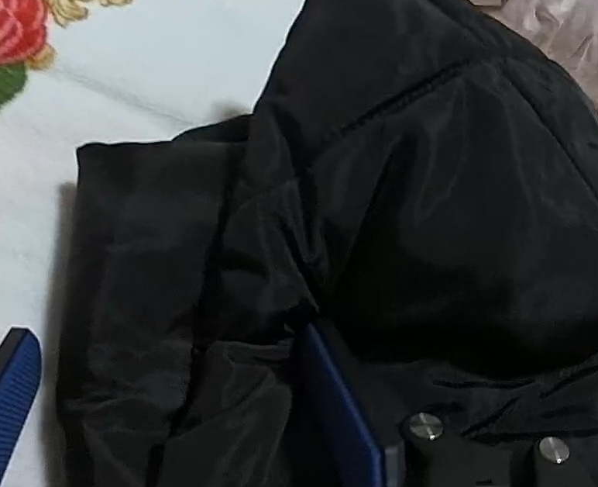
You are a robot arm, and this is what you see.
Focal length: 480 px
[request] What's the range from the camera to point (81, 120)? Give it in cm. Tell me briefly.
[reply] The camera is separated from point (81, 120) by 15cm.
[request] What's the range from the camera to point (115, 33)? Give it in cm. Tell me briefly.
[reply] The camera is separated from point (115, 33) by 18cm.
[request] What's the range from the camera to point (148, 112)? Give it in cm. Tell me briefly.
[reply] The camera is separated from point (148, 112) by 17cm.
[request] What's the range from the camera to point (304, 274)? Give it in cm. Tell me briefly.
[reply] The camera is separated from point (304, 274) by 11cm.
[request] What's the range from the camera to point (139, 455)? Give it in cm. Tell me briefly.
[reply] The camera is separated from point (139, 455) by 10cm.
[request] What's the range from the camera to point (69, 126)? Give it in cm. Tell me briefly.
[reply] The camera is separated from point (69, 126) by 15cm.
